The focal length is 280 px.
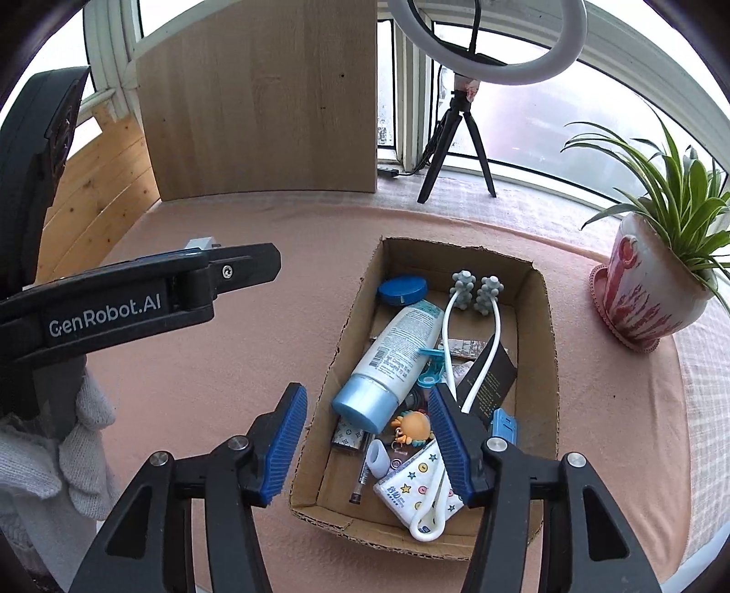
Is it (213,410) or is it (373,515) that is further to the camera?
(213,410)

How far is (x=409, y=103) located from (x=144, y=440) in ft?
2.032

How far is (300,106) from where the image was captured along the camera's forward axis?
355mm

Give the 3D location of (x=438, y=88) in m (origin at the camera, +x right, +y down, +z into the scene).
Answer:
(0.130, -0.411, 0.372)

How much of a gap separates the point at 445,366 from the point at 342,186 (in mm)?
369

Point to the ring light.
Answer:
(543, 64)

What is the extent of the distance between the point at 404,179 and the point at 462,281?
311 mm

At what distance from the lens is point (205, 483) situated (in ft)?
0.201

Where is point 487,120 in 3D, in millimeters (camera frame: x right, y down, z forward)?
(236, -382, 412)

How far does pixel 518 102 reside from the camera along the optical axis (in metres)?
0.356

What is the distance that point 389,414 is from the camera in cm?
19.9

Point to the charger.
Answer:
[201,243]

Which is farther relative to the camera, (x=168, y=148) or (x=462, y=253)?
(x=168, y=148)

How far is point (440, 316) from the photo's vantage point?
0.872 ft

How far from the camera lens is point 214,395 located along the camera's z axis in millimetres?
255

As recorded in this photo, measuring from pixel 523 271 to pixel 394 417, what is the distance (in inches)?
7.52

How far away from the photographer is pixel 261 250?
122 millimetres

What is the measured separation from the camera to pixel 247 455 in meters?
0.073

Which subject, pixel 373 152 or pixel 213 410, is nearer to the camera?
pixel 213 410
